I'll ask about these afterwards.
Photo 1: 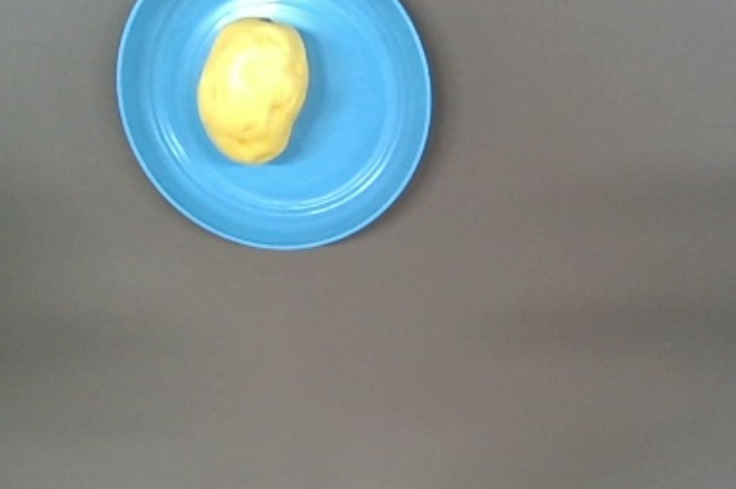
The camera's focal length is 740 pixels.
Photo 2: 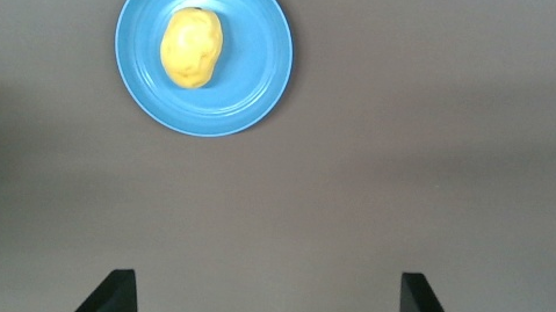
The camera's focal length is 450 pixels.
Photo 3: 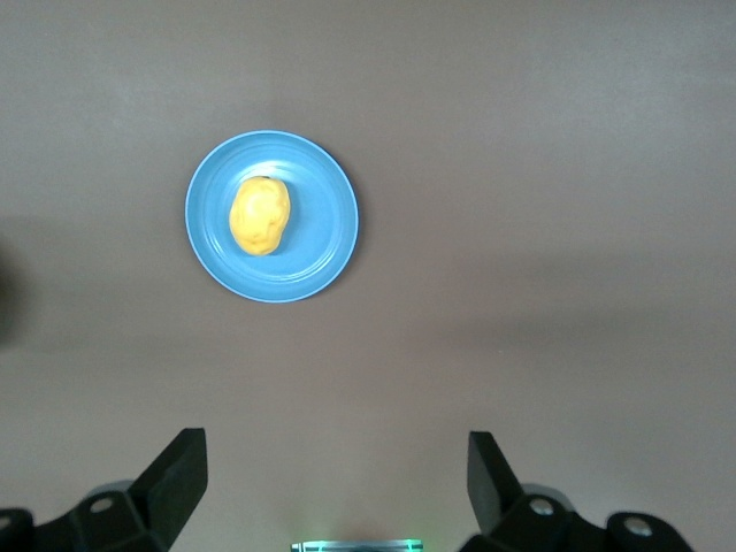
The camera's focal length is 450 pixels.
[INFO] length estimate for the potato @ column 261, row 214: 9 cm
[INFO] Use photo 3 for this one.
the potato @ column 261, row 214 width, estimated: 6 cm
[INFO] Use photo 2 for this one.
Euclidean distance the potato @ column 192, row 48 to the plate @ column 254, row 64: 8 cm
